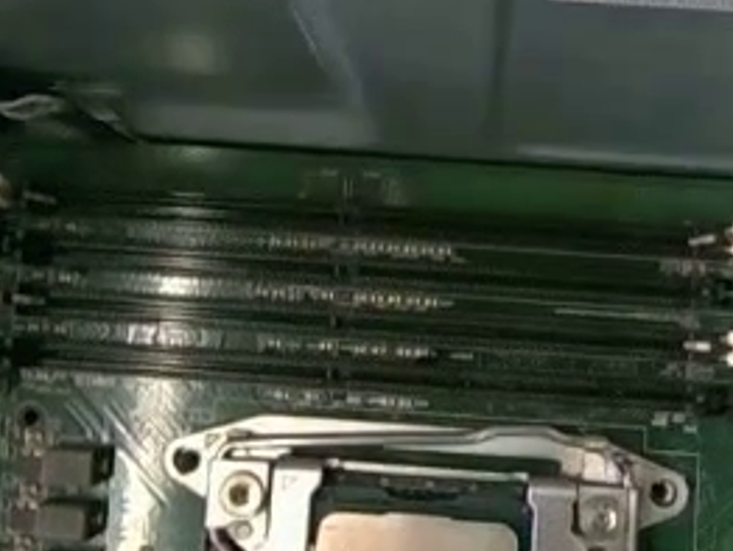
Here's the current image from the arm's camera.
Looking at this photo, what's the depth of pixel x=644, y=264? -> roughly 8.5 inches
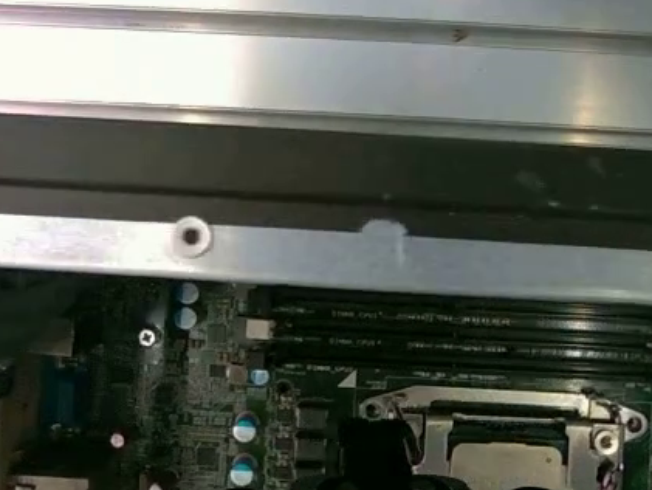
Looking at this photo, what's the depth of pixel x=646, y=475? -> roughly 8.7 inches
